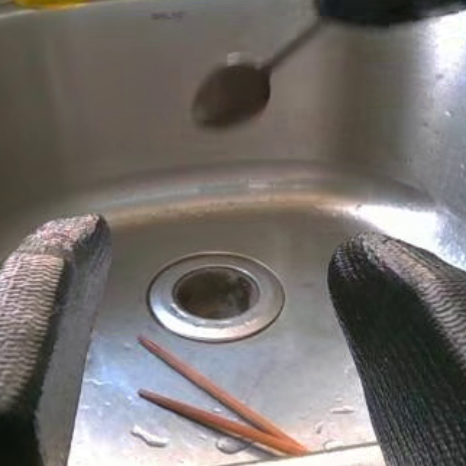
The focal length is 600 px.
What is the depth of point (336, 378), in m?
0.378
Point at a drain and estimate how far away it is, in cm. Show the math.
Pixel: (213, 291)
Opposite edges: (149, 297), (282, 297)
Apparent size = 282 - 149 = 133 px
Actual size ~ 10.1 cm
Depth = focal length * actual size / apparent size = 600 * 10.1 / 133 = 45.6 cm
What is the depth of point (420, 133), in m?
0.472
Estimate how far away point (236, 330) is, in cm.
42.2
